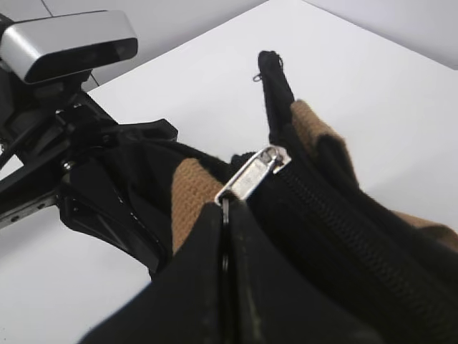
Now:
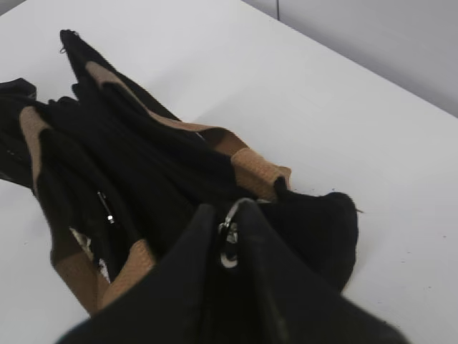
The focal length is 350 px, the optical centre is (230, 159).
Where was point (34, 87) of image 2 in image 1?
[176, 131]
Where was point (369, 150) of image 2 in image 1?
out of view
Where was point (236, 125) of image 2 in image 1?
[422, 205]
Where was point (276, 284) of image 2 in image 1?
on the gripper
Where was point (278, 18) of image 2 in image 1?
out of view
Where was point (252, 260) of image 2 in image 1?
on the gripper
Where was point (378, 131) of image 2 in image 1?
out of view
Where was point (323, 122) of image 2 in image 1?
out of view
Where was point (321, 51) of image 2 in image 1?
out of view
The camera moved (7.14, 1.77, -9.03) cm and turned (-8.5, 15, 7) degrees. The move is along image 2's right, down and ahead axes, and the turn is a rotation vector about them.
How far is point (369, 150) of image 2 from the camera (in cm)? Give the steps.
Match in image 1: out of view, so can't triangulate
Depth: about 36.7 cm
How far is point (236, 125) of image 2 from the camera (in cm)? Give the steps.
Match in image 1: (422, 205)
Lens distortion: small
Without the rotation = (422, 205) rotated by (8.5, -15, -7) degrees = (316, 135)
Shift in x = 316 - 236 = 80 px
Pixels from centre = 316 - 230 = 86 px
Depth = (focal length * move right - pixels from centre * move ahead) / shift = (350 * 7.14 - 86 * (-9.03)) / 80 = (2499 - (-776.58)) / 80 = 3275.58 / 80 = 40.9 cm
